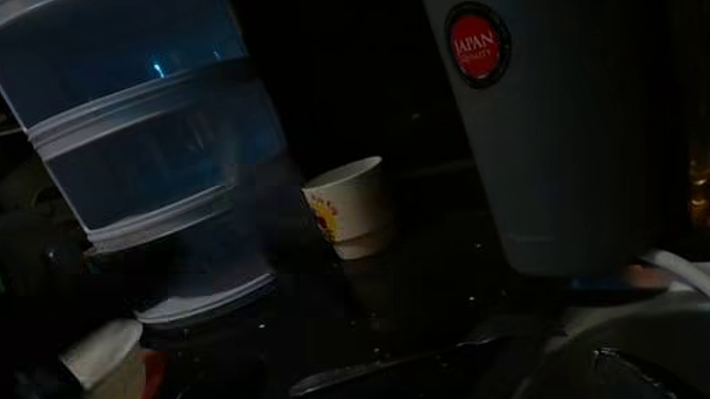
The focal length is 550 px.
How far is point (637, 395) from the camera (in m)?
0.090
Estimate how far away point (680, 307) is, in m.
0.341
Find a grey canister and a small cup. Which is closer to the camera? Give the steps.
Grey canister: pixel (551, 51), depth ≈ 29.6 cm
Small cup: pixel (350, 200), depth ≈ 51.6 cm
Comparison: 29.6 < 51.6
Answer: grey canister
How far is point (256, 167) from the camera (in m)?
0.539
